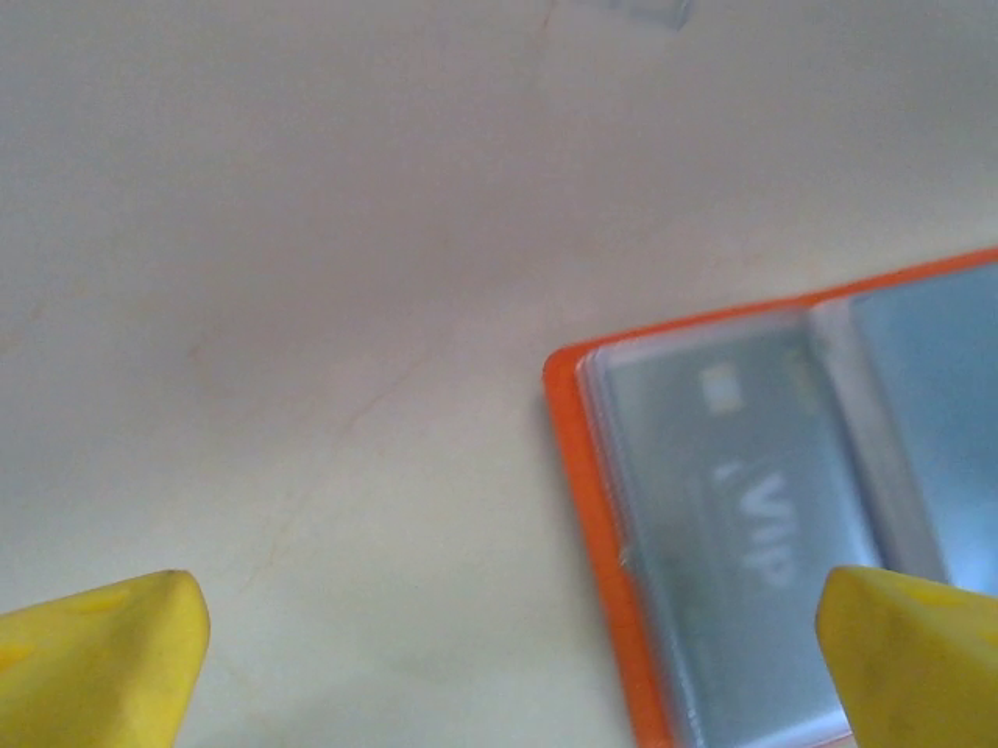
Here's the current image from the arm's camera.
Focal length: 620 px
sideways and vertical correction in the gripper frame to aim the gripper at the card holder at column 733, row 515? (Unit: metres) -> right: 0.06 metres, then down: 0.03 metres
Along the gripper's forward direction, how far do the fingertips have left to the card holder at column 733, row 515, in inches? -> 2 inches
